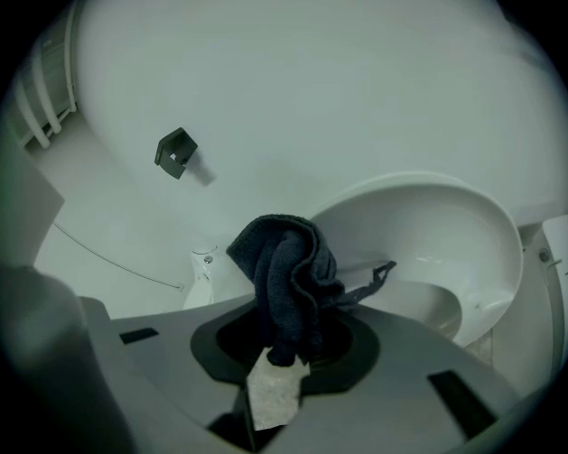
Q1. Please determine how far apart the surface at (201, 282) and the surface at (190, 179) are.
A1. 715 mm

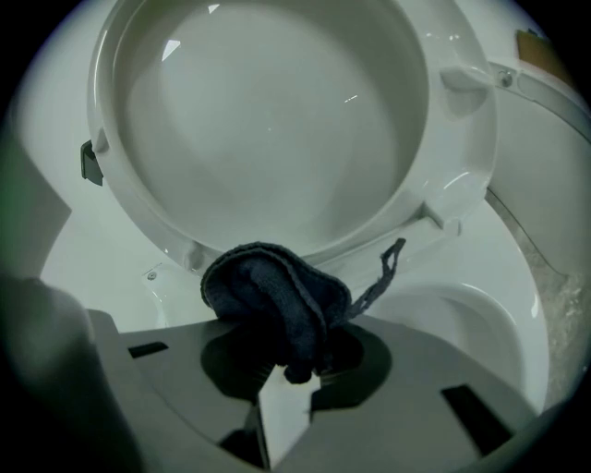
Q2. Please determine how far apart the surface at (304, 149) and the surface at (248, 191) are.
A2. 67 mm

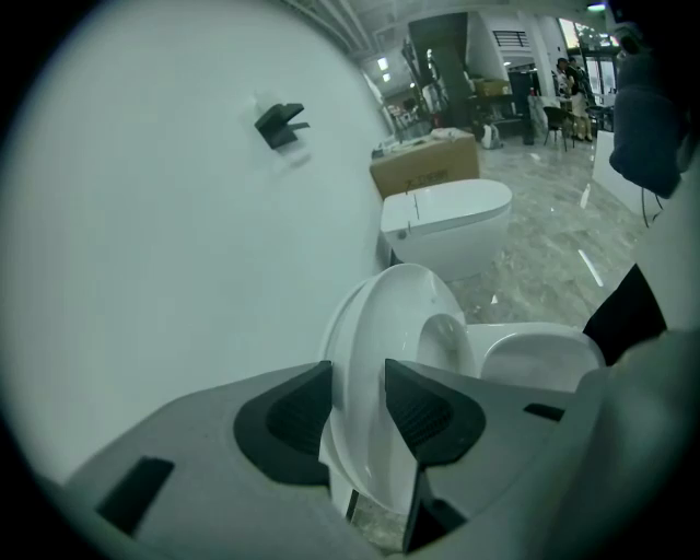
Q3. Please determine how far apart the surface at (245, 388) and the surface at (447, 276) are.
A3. 1074 mm

